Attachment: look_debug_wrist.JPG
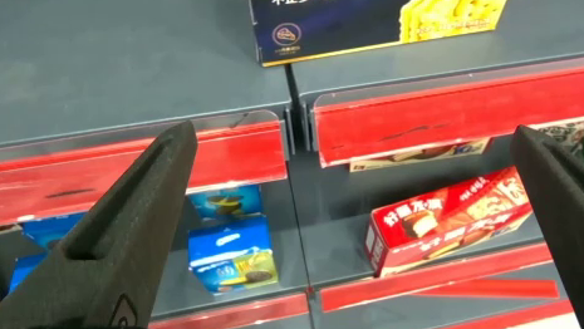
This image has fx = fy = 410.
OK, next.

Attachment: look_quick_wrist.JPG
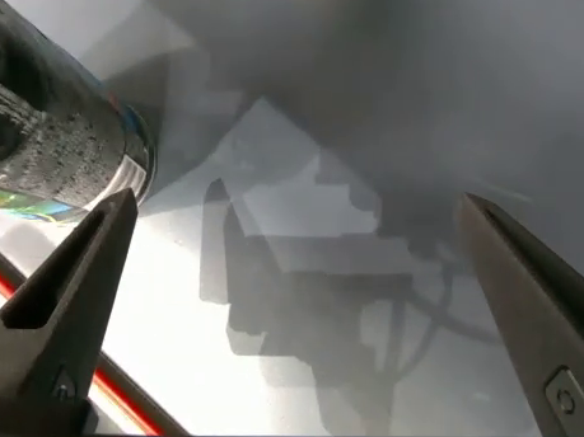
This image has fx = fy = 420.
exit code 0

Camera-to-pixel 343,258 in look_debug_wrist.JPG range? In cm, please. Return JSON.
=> {"answer_cm": 60.6}
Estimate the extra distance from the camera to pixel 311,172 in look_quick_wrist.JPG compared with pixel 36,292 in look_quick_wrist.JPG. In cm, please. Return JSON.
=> {"answer_cm": 13.2}
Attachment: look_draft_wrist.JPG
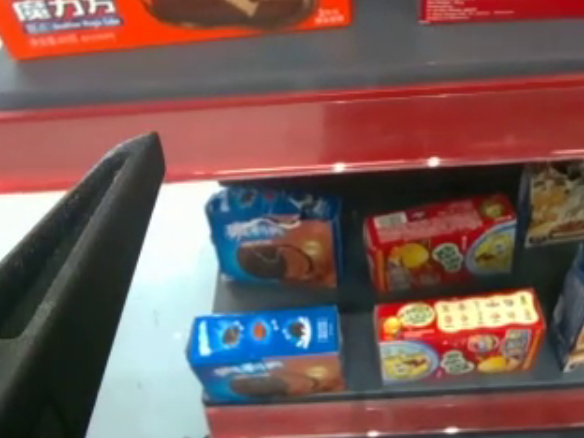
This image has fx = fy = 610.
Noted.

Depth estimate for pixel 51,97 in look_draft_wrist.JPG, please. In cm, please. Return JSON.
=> {"answer_cm": 28.6}
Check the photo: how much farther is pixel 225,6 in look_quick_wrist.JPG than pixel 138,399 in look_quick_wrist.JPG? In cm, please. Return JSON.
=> {"answer_cm": 3.3}
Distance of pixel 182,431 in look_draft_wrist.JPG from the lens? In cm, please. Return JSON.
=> {"answer_cm": 107.8}
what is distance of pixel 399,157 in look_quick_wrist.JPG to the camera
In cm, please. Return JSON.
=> {"answer_cm": 21.8}
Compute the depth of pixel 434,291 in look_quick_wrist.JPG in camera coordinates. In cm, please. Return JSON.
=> {"answer_cm": 20.9}
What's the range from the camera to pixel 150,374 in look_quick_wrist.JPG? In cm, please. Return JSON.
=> {"answer_cm": 19.3}
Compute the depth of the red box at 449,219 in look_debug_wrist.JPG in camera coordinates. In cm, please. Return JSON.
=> {"answer_cm": 51.1}
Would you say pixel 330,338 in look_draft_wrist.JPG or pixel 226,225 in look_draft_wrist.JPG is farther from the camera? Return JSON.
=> {"answer": "pixel 226,225 in look_draft_wrist.JPG"}
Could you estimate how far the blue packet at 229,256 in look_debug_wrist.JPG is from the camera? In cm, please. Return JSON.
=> {"answer_cm": 49.6}
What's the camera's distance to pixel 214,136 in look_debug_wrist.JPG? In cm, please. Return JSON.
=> {"answer_cm": 24.6}
